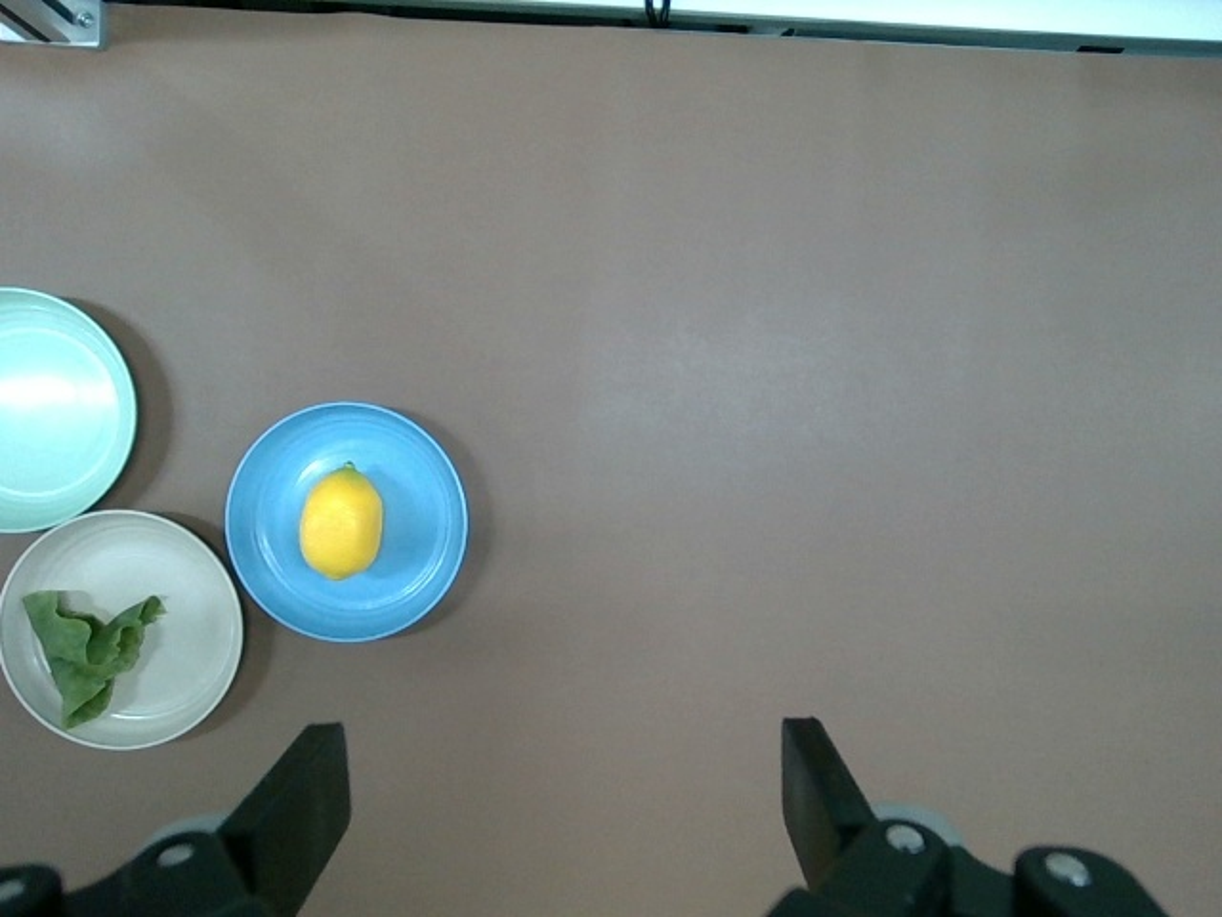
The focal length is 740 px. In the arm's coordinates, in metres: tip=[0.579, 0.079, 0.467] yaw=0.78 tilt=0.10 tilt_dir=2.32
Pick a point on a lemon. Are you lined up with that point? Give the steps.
Lemon: pixel (342, 522)
Spot straight below the gripper: (596, 522)
Offset right in the picture ≈ -0.193 m
Offset up in the picture ≈ 0.010 m
Picture right, in the arm's axes = (cos(yaw), sin(yaw)) = (cos(0.78), sin(0.78)) = (0.711, 0.703)
Picture up, in the arm's axes = (-sin(yaw), cos(yaw)) = (-0.703, 0.711)
Move = offset right × picture right + offset up × picture up = -0.193 × (0.711, 0.703) + 0.010 × (-0.703, 0.711) = (-0.144, -0.129) m
Goal = tip + move = (0.579, 0.079) + (-0.144, -0.129) = (0.435, -0.050) m
Length of the move = √((-0.144)² + (-0.129)²) = 0.193 m
Lined up (within 0.02 m)? 0.193 ≥ 0.02, so no
